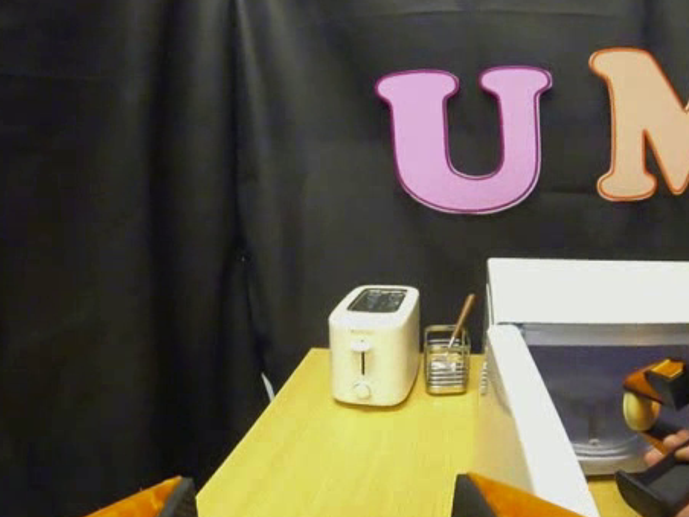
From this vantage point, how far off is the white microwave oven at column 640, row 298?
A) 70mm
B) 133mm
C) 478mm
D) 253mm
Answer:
C) 478mm
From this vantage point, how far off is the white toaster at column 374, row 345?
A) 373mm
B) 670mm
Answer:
B) 670mm
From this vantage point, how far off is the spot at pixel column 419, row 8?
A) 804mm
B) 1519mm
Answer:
A) 804mm
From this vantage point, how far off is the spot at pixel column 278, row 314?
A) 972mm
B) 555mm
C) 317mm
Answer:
A) 972mm
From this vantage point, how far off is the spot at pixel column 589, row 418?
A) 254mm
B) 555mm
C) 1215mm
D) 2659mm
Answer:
B) 555mm
